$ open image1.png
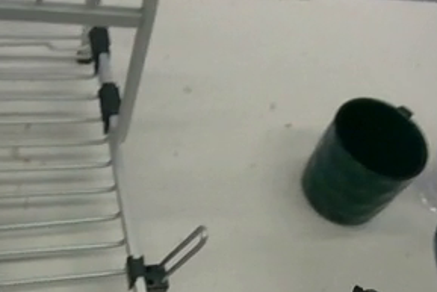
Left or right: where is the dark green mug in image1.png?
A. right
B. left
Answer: A. right
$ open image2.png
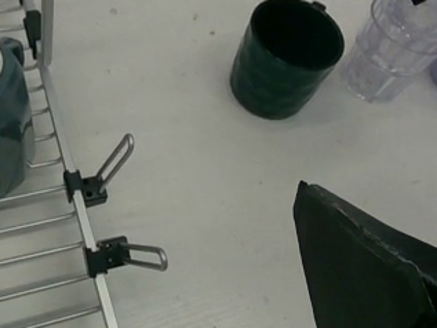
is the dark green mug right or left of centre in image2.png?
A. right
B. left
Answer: A. right
